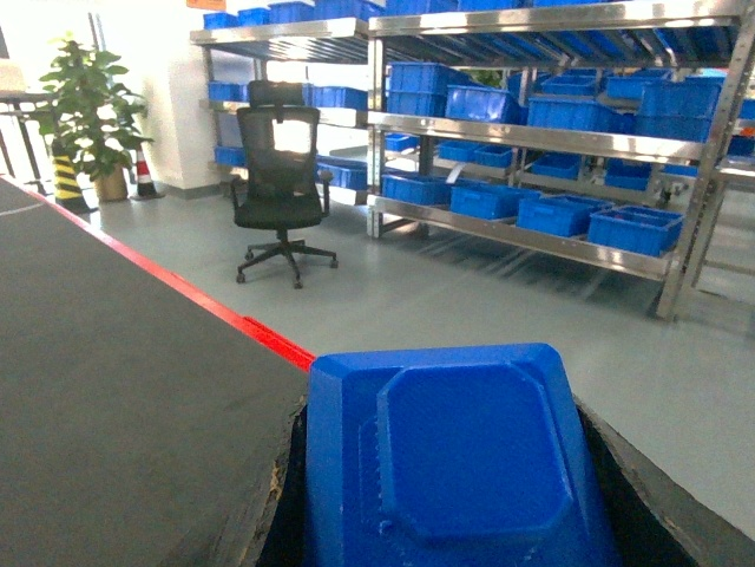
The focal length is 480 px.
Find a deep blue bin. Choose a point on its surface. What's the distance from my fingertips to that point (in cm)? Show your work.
Where the fingertips would meet: pixel (428, 401), depth ~ 10.0 cm
Deep blue bin: pixel (450, 454), depth ~ 7.0 cm
Ahead = object depth - fingertip depth = 7.0 - 10.0 = -3.0 cm
Right of the fingertips ~ 0.0 cm
Down from the fingertips ~ 0.1 cm
Total distance = sqrt(ahead**2 + right**2 + down**2) = sqrt((-3.0)**2 + 0.0**2 + 0.1**2) = 3.0 cm
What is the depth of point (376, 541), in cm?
6.5
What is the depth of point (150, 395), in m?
0.600
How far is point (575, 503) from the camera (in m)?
0.069
